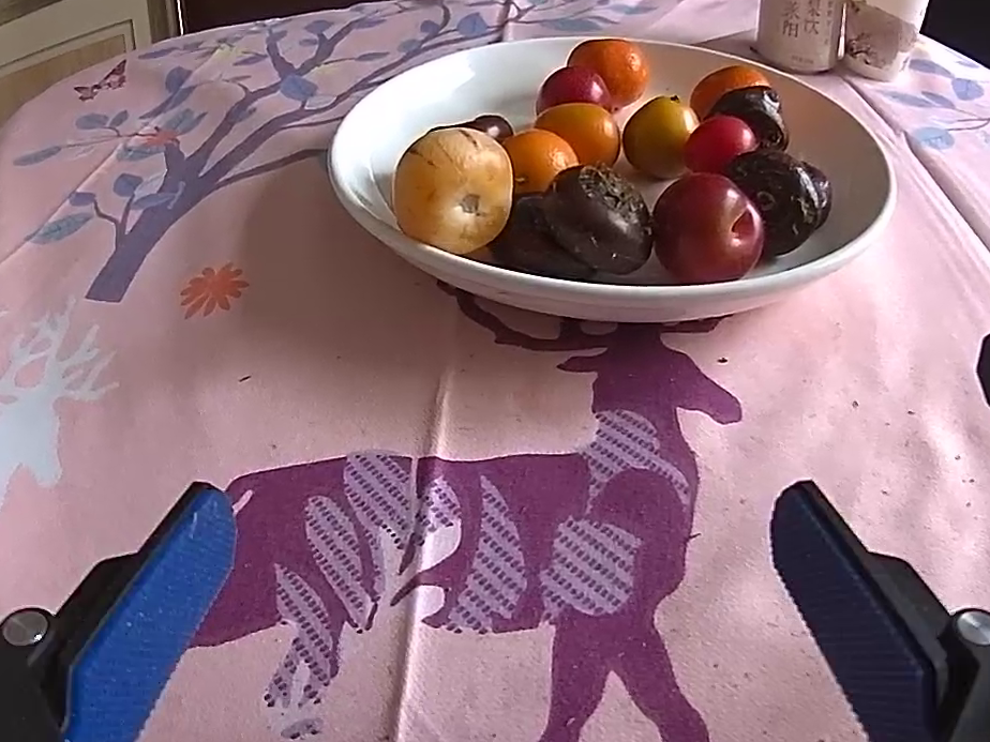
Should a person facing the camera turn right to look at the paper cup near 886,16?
no

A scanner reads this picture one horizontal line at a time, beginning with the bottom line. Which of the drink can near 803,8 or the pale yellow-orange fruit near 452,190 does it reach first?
the pale yellow-orange fruit

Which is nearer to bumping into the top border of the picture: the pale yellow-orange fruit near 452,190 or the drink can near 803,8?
the drink can

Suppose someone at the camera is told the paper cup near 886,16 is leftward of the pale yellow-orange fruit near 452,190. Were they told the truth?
no

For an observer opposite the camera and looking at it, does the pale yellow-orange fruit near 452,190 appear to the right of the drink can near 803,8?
yes

